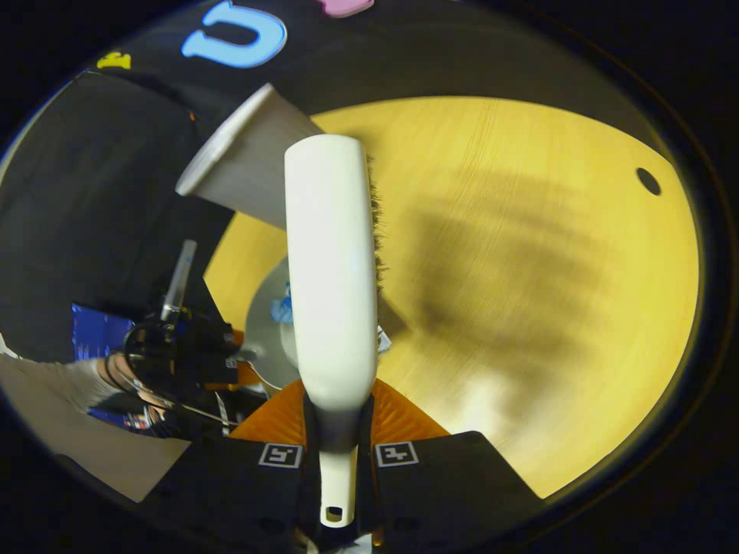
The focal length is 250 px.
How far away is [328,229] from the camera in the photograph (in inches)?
3.37

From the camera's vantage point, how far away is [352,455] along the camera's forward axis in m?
0.10

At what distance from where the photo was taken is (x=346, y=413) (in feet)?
0.31

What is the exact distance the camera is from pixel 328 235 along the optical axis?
0.09 metres

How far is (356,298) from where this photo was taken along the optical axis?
8.9 cm

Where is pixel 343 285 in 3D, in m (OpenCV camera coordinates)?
(-0.009, 0.003, 0.087)

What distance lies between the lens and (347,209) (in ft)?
0.29

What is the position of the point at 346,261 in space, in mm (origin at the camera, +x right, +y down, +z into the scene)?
(-8, -6, 87)

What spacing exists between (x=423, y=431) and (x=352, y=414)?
3.3 centimetres

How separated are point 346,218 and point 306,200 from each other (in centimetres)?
1.6

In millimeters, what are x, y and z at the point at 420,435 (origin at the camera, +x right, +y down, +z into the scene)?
(23, 67, 78)

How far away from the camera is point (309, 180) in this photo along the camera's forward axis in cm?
8.5

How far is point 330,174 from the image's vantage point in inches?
3.38

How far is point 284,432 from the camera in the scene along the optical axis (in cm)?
7.5
